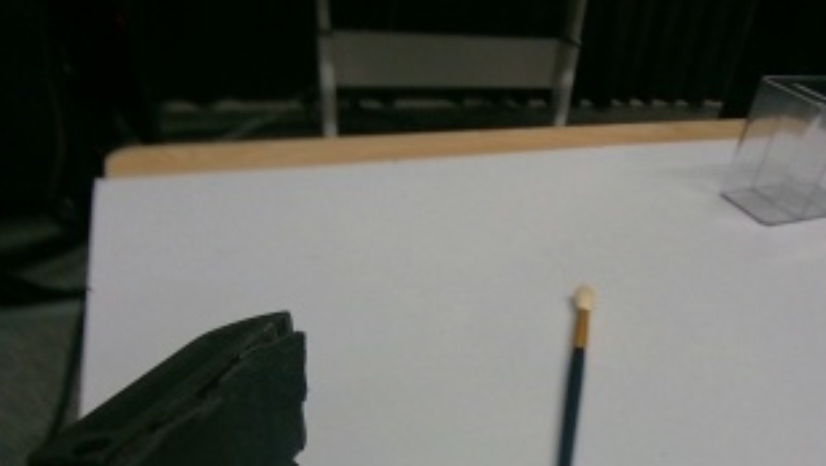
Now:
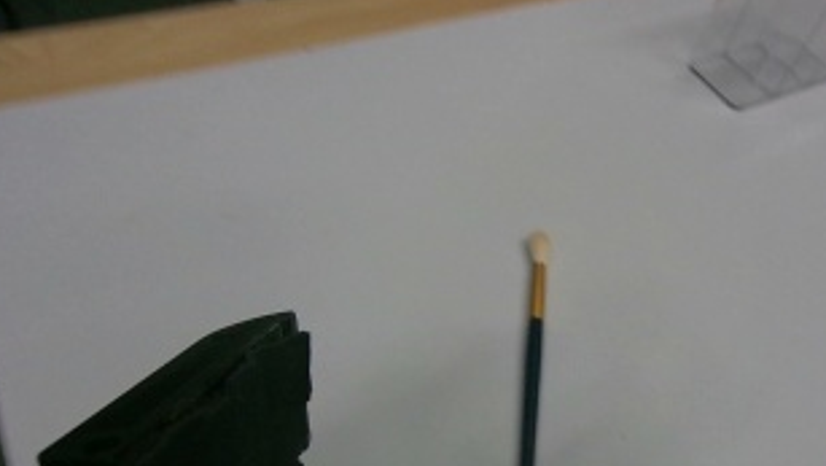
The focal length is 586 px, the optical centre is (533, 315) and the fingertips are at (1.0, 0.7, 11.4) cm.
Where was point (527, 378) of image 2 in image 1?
[568, 394]
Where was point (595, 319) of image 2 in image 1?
[636, 357]
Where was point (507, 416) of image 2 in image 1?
[546, 423]
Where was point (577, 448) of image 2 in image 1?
[613, 455]
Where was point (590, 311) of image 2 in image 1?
[631, 351]
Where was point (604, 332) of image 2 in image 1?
[644, 368]
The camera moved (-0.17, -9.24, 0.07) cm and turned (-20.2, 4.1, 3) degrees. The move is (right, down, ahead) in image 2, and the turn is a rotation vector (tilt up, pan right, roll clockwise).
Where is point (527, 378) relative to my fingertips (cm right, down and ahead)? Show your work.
In image 1: (568, 394)
Lens distortion: small
Without the rotation = (568, 394) rotated by (20.2, -4.1, -3) degrees = (524, 184)
Shift in y = 184 - 378 = -194 px
Pixels from centre = 184 - 315 = -131 px
Depth = (focal length · move down - pixels from centre · move ahead) / shift = (586 · (-9.24) - (-131) · 0.07) / (-194) = (-5414.64 - (-9.17)) / (-194) = -5405.47 / (-194) = 27.9 cm
Right of the camera = (x - centre x) · depth / focal length = (527 - 533) · 27.9 / 586 = -0.3 cm
Down from the camera = (y - centre y) · depth / focal length = (378 - 315) · 27.9 / 586 = 3.0 cm
Offset = (right, down, depth) - fingertips = (-0.3, 3.0, 27.9) - (1.0, 0.7, 11.4) = (-1.3, 2.3, 16.5) cm
Would the fingertips close on that exact spot? no
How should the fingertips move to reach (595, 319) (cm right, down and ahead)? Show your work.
In image 1: (636, 357)
Lens distortion: small
Without the rotation = (636, 357) rotated by (20.2, -4.1, -3) degrees = (593, 142)
Shift in y = 142 - 319 = -177 px
Pixels from centre = 142 - 315 = -173 px
Depth = (focal length · move down - pixels from centre · move ahead) / shift = (586 · (-9.24) - (-173) · 0.07) / (-177) = (-5414.64 - (-12.11)) / (-177) = -5402.53 / (-177) = 30.5 cm
Right of the camera = (x - centre x) · depth / focal length = (595 - 533) · 30.5 / 586 = 3.2 cm
Down from the camera = (y - centre y) · depth / focal length = (319 - 315) · 30.5 / 586 = 0.2 cm
Offset = (right, down, depth) - fingertips = (3.2, 0.2, 30.5) - (1.0, 0.7, 11.4) = (2.2, -0.5, 19.1) cm
Would the fingertips close on that exact spot? no
